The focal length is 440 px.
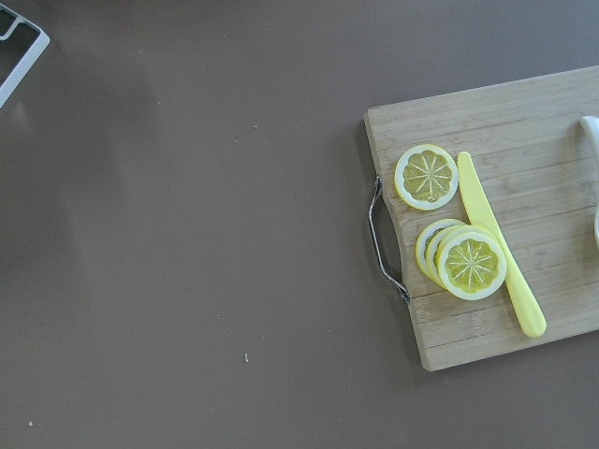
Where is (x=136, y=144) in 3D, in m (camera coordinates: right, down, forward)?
(-0.147, -0.074, 0.392)

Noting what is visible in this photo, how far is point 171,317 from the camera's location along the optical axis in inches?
14.83

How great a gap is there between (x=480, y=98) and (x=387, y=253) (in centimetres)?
16.9

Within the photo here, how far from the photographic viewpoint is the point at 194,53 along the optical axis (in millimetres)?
405

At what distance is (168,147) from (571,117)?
376 mm

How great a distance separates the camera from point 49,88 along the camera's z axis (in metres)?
0.39

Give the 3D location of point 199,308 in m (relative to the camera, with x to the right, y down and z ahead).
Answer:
(-0.087, 0.071, 0.379)

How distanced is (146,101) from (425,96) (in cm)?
26.0

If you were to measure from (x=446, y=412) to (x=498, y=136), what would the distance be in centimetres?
25.3

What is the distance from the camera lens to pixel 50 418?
14.26 inches

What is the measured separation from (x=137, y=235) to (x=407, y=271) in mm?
239

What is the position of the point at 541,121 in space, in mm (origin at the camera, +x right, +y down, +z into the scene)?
(225, -99, 405)

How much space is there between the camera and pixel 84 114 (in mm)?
392

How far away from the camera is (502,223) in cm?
39.0

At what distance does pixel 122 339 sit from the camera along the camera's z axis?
0.37 metres

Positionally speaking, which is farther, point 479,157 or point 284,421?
point 479,157

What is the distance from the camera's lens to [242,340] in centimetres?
37.8

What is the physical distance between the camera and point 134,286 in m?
0.38

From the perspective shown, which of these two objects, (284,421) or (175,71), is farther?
(175,71)

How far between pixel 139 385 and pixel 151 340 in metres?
0.04
